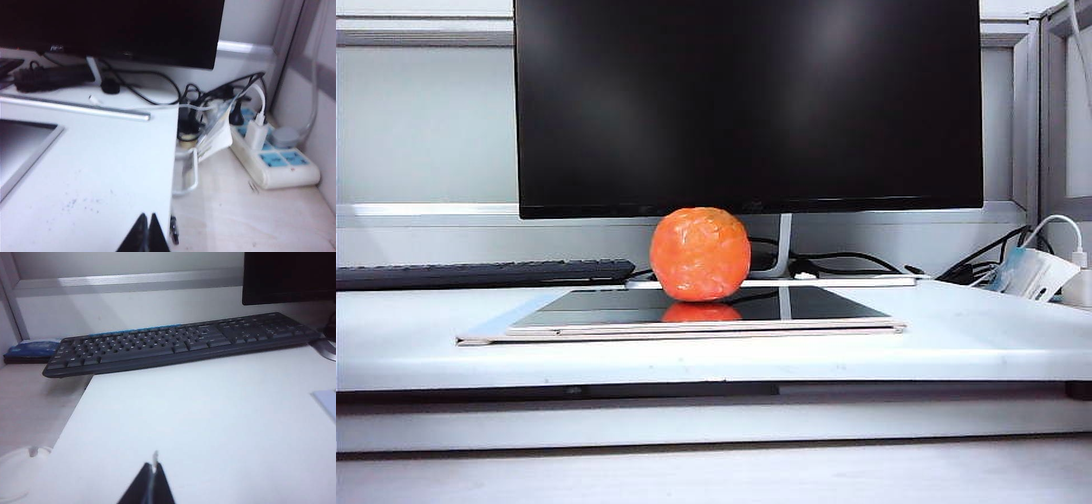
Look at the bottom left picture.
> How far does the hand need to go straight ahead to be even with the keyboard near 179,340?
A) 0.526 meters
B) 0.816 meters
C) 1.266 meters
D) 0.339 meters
D)
